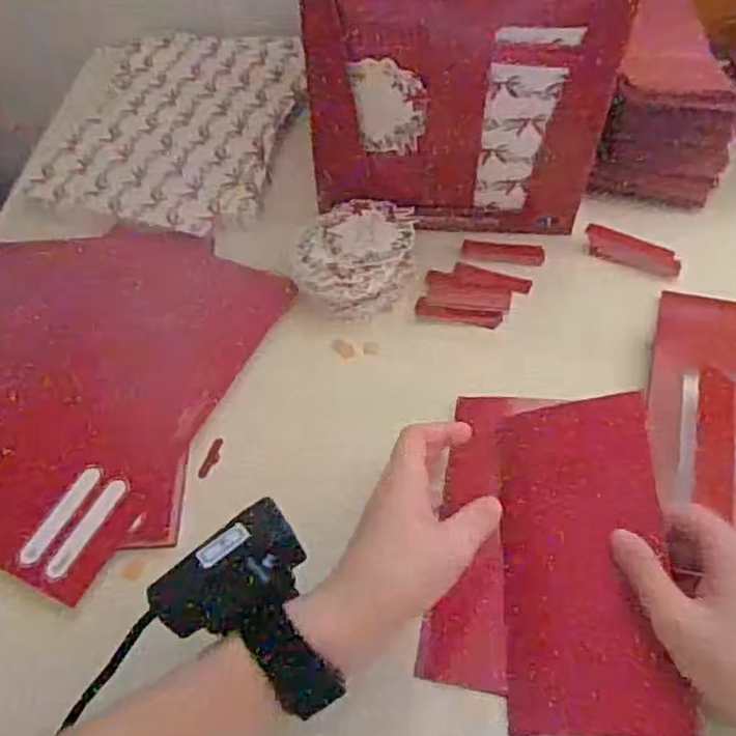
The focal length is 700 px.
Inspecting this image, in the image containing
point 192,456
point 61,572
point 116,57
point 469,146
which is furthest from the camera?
point 116,57

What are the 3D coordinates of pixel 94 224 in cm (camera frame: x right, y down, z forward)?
(-21.5, -11.3, 55.4)

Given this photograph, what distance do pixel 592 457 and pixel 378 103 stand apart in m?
0.271

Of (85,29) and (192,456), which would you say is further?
(85,29)

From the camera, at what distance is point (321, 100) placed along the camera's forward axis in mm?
479

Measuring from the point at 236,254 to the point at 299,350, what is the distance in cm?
11.9

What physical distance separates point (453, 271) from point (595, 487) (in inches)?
8.56

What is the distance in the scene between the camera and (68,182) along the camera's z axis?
584 mm

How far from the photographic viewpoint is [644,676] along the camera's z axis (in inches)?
13.55

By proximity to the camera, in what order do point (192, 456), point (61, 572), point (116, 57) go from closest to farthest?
point (61, 572)
point (192, 456)
point (116, 57)

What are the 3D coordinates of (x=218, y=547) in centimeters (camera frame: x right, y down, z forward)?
(-6.9, 8.2, 32.2)

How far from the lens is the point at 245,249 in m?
0.562

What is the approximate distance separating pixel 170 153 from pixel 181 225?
0.093 meters

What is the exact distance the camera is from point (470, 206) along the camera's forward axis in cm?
53.0

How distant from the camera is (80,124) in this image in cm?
62.9

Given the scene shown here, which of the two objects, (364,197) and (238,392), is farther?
(364,197)

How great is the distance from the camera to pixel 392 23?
0.435 m

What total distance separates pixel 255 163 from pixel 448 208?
0.179m

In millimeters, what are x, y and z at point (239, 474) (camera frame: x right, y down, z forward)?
(-81, 67, 444)

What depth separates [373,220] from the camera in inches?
20.51

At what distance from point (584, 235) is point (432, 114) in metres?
0.158

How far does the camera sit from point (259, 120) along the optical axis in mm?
630

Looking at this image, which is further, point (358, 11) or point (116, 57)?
point (116, 57)
